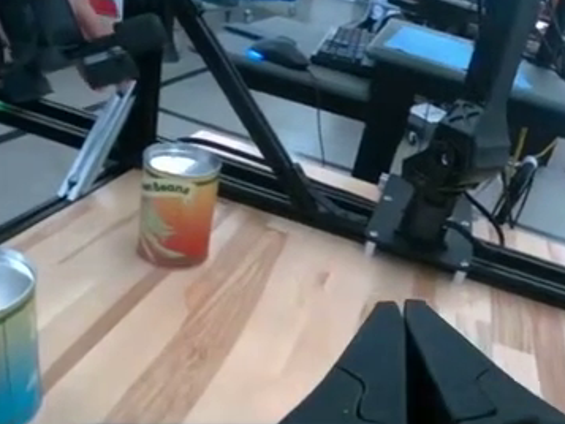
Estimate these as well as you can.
> How far off is the spot at pixel (x=260, y=291) from whoever took this picture?
488 mm
> How far off is the spot at pixel (x=250, y=393) from whoever took this picture?
380 mm
> How far off is the spot at pixel (x=238, y=412) from whoever took this picture?
362 mm
> How far off is the spot at pixel (x=119, y=166) from whoever took this picture?
643 mm
> How far off is the spot at pixel (x=97, y=184) from whoever took this picture?
605 mm
> How far off is the spot at pixel (x=216, y=260) from whoever took this picture?
520 mm
> In three-dimensional space, how far apart are the spot at pixel (x=119, y=166) and the spot at pixel (x=377, y=162)?
564 mm
